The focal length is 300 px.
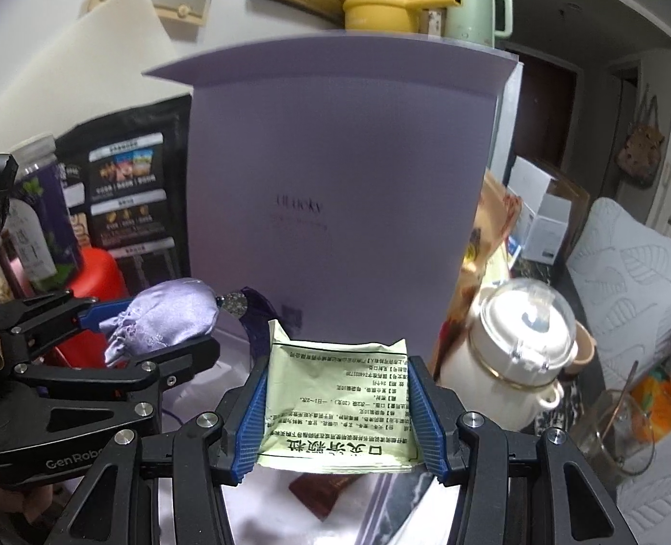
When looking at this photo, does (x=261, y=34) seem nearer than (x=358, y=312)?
No

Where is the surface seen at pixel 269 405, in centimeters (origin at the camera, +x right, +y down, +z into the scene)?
(-2.3, 4.6, 9.3)

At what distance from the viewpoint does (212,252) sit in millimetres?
234

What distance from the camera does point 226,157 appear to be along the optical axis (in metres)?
0.196

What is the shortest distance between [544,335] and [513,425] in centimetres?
7.3

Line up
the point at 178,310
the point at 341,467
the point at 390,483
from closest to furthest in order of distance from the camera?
1. the point at 341,467
2. the point at 178,310
3. the point at 390,483

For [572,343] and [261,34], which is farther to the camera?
[261,34]

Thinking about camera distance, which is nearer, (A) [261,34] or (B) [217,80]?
(B) [217,80]

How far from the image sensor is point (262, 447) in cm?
8.5

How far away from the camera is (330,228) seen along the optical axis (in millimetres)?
190

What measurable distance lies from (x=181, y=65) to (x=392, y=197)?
0.536 ft

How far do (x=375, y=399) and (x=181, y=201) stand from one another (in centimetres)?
24.2

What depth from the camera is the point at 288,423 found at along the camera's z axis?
0.295 ft

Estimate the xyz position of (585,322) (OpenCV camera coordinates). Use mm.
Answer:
(458, 86, 393)

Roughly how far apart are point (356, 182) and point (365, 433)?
0.137m

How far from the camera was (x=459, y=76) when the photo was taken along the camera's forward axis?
11.6cm

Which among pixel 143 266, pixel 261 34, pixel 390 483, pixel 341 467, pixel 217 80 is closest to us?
pixel 341 467

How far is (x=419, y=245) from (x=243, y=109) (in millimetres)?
150

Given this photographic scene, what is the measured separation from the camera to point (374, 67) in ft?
0.427

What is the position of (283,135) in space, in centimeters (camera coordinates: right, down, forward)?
(-3.4, -8.9, 17.5)

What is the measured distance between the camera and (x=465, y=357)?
0.188m

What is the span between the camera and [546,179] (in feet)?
1.493

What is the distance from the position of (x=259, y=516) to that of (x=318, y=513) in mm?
48
